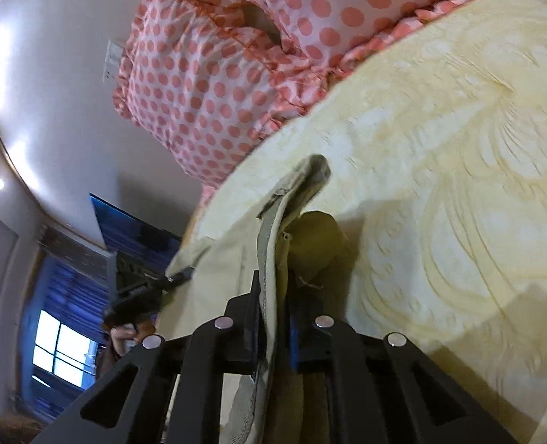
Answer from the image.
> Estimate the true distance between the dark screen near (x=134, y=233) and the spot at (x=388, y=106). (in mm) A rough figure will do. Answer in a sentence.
The segment joining the dark screen near (x=134, y=233) and the spot at (x=388, y=106) has a length of 1247 mm.
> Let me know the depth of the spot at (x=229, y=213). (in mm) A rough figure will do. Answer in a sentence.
The distance from the camera to the spot at (x=229, y=213) comes out to 399 mm.
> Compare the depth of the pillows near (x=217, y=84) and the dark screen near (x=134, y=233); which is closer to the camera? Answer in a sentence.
Of the pillows near (x=217, y=84) and the dark screen near (x=134, y=233), the one in front from the camera's view is the pillows.
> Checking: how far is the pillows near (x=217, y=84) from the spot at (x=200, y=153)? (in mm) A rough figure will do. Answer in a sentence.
The spot at (x=200, y=153) lies at a distance from the pillows near (x=217, y=84) of about 184 mm.
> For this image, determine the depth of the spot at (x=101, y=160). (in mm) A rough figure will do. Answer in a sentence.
The distance between the lens and the spot at (x=101, y=160) is 856 mm.
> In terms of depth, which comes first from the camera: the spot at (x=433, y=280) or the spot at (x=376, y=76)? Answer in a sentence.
Out of the spot at (x=433, y=280) and the spot at (x=376, y=76), closest to the camera is the spot at (x=433, y=280).
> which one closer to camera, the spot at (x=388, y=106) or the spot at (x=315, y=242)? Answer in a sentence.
In the comparison between the spot at (x=388, y=106) and the spot at (x=315, y=242), the closer to the camera is the spot at (x=315, y=242).
